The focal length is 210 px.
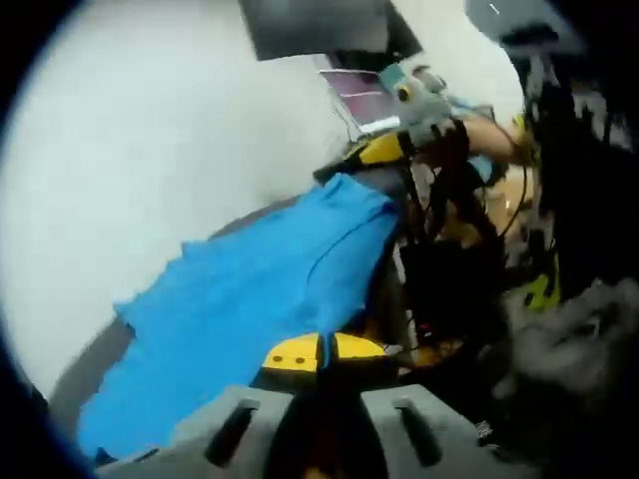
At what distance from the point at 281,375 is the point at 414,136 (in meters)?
0.264

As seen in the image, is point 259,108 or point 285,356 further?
point 259,108

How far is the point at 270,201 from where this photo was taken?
105.1cm

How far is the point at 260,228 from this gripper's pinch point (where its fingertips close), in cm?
32.4

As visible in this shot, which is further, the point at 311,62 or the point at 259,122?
the point at 311,62

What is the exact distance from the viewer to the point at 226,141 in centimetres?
84.2

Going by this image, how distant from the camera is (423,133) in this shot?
21.6 cm

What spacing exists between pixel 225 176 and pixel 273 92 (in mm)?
775

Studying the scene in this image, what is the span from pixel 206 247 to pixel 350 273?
0.432 metres

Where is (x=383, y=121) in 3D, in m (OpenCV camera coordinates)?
(0.190, -0.371, 0.569)

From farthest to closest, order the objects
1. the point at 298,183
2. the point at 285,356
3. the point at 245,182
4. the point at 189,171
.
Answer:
the point at 298,183, the point at 245,182, the point at 189,171, the point at 285,356

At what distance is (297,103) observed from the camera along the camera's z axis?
1.341 m

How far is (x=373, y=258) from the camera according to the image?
188 millimetres

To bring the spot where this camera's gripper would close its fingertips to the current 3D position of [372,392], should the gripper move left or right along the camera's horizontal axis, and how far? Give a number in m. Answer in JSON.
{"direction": "right", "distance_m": 0.019}

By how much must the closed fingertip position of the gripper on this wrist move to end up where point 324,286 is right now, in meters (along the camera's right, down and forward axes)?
(0.004, -0.014, 0.037)

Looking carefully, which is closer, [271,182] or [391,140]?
[391,140]

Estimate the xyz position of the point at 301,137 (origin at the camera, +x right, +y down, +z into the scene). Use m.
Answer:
(-0.155, -0.704, 1.330)

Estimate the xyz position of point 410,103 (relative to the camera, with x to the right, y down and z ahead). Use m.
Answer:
(0.120, -0.187, 0.228)

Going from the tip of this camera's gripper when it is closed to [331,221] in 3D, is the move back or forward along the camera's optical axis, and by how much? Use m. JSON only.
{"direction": "forward", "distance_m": 0.162}

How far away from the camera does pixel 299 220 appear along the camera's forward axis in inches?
13.89

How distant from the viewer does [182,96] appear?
62.5 centimetres

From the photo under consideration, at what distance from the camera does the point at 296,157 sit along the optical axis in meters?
1.266

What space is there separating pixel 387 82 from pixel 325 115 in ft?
3.764

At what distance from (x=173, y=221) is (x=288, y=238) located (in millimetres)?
591

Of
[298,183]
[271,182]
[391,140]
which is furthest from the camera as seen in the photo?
[298,183]

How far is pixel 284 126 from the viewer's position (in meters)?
1.198

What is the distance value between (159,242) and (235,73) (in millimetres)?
1047
